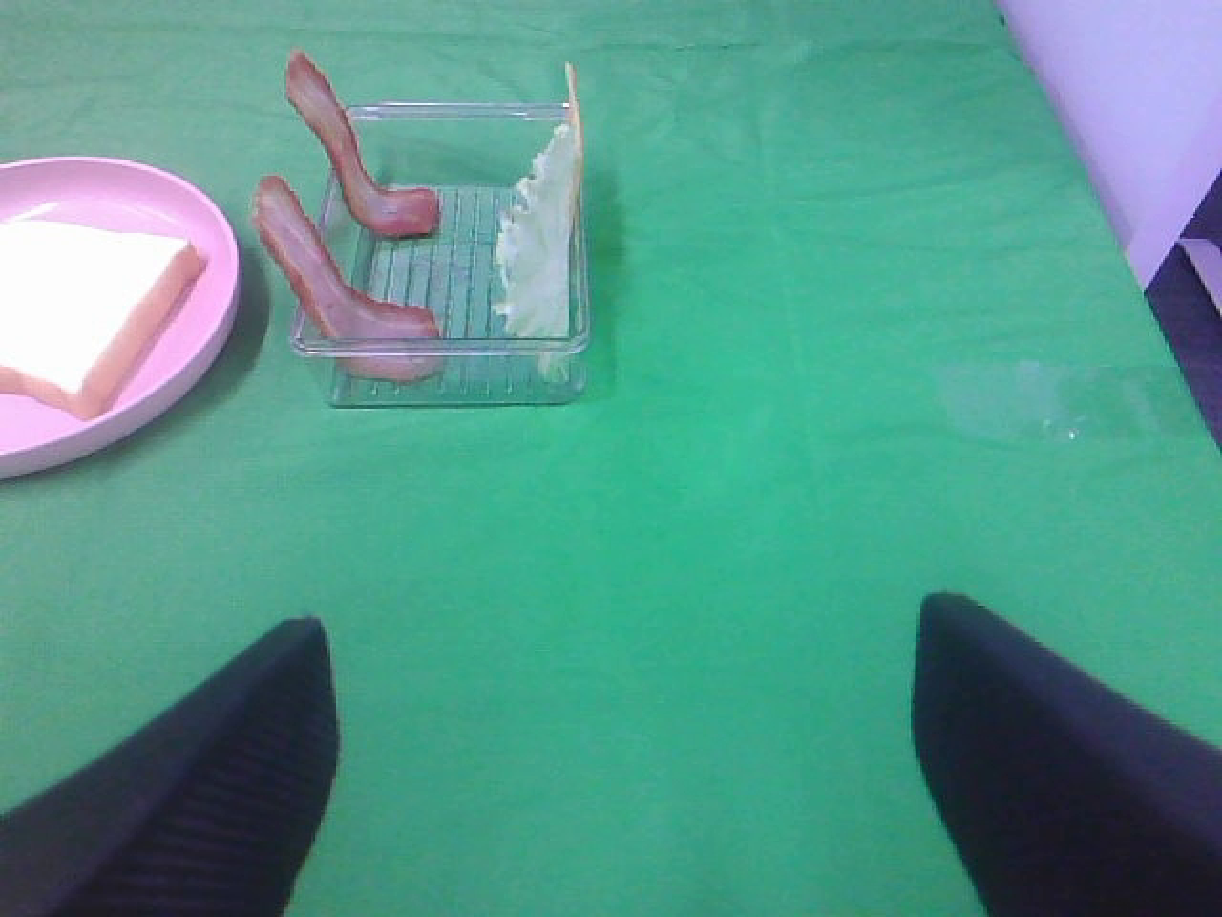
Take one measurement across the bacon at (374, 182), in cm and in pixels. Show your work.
Physical size ≈ 10.3 cm
Edges: (287, 89), (423, 234)
Size in pixels = sqrt((423 - 287)^2 + (234 - 89)^2) = 199 px
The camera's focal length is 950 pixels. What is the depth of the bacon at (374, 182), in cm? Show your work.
Depth = focal length * physical size / size in pixels = 950 * 10.3 / 199 = 49.2 cm
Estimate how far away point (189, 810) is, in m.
0.082
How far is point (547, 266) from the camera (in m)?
0.426
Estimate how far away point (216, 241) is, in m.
0.497
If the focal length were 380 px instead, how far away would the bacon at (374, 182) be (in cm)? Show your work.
Depth = focal length * physical size / size in pixels = 380 * 10.3 / 199 = 19.7 cm
